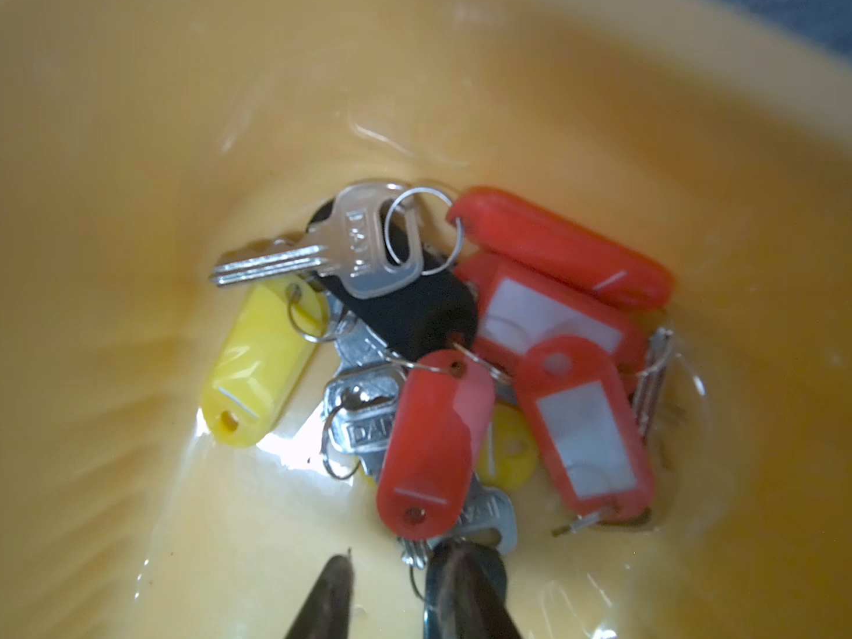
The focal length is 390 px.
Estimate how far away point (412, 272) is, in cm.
9.2
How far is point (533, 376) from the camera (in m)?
0.091
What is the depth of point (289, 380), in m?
0.102
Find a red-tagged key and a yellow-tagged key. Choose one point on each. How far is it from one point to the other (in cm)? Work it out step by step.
Red-tagged key: pixel (509, 227), depth ≈ 9.1 cm
Yellow-tagged key: pixel (264, 353), depth ≈ 10.1 cm
Gap across the image ≈ 6.6 cm
Depth gap = 10.1 − 9.1 = 1.0 cm
Distance = √(gap across the image² + depth gap²) = √(6.6² + 1.0²) = 6.7 cm
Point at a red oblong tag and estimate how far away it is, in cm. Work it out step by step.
Position in the image: (571, 396)
Edges: (549, 339), (621, 521)
Apparent size = √((621 − 549)² + (521 − 339)²) = 196 px
Real size ≈ 4.8 cm
Distance = focal length × real size ÷ apparent size = 390 × 4.8 ÷ 196 = 9.6 cm
